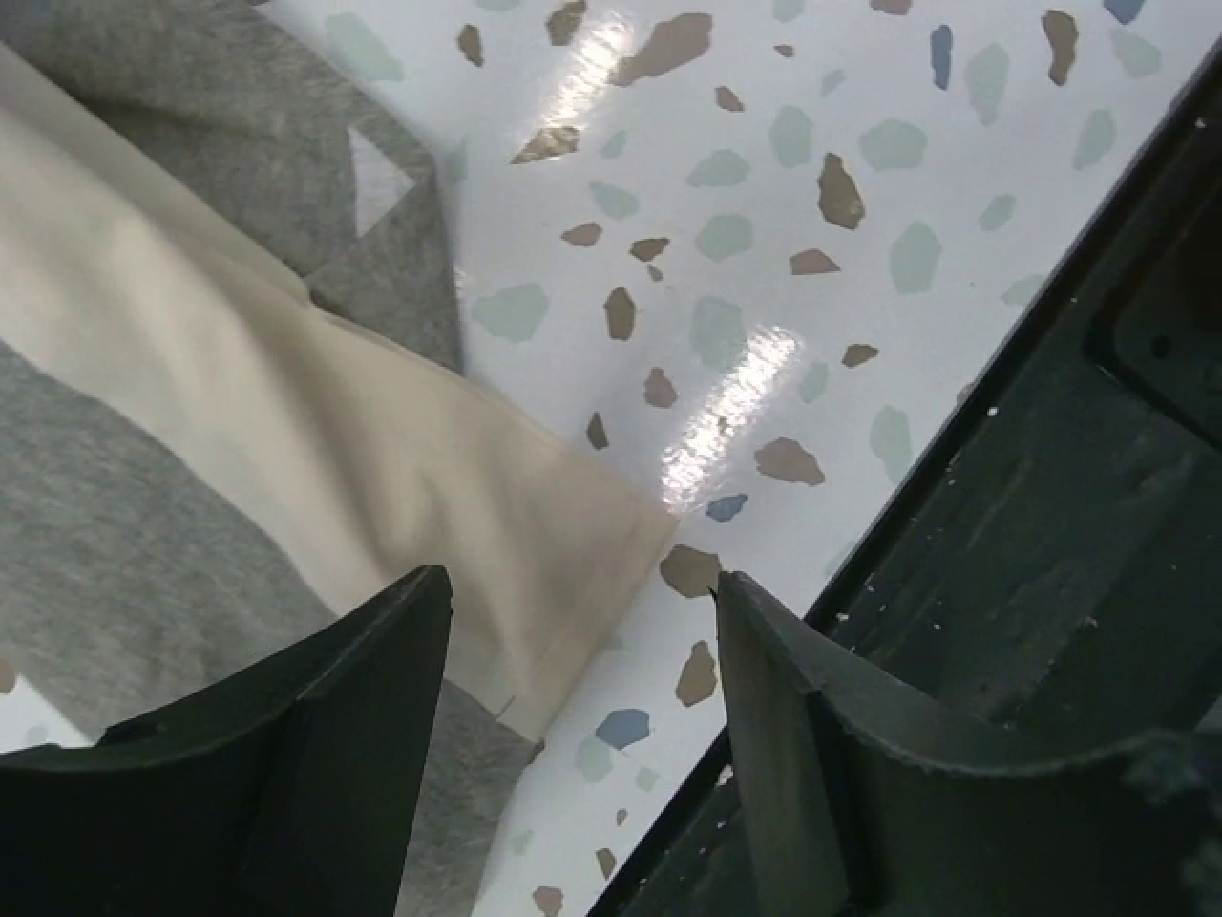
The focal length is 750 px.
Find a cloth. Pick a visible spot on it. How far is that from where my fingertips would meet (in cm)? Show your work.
Where the fingertips would meet: at (582, 588), depth: about 14.8 cm
Cloth: at (231, 459), depth: about 19.6 cm
Forward = object depth - fingertip depth = 19.6 - 14.8 = 4.8 cm
Right of the fingertips: about -9.5 cm
Down from the fingertips: about -2.6 cm
Total distance = sqrt(forward^2 + right^2 + down^2) = sqrt(4.8^2 + (-9.5)^2 + (-2.6)^2) = 11.0 cm
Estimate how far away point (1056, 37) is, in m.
0.202
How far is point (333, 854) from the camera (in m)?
0.087
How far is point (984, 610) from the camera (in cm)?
21.6
